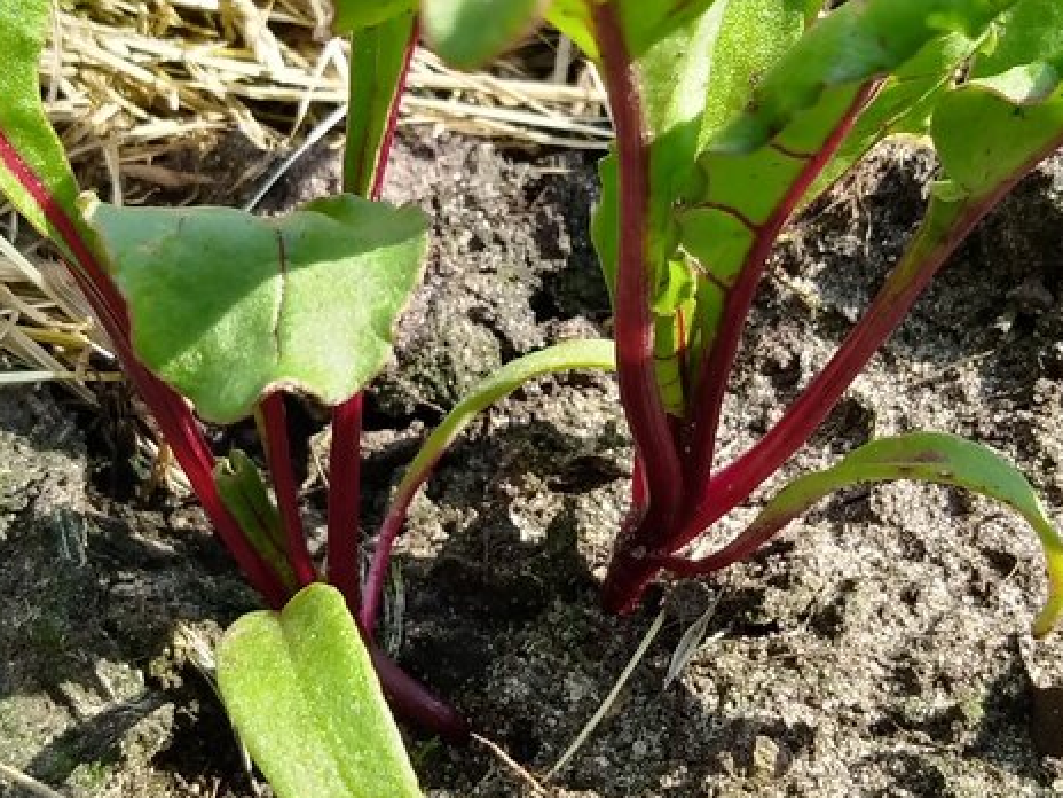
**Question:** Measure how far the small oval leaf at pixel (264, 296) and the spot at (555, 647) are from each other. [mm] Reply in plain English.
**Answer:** 67 mm or so.

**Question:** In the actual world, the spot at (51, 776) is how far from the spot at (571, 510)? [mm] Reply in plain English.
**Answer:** Roughly 61 mm in a straight line.

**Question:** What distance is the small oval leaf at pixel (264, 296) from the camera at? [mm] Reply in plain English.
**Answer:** Around 193 mm.

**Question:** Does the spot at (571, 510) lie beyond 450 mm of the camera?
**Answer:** no

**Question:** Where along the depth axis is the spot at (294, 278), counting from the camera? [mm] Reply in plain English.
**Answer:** I'd estimate 194 mm.

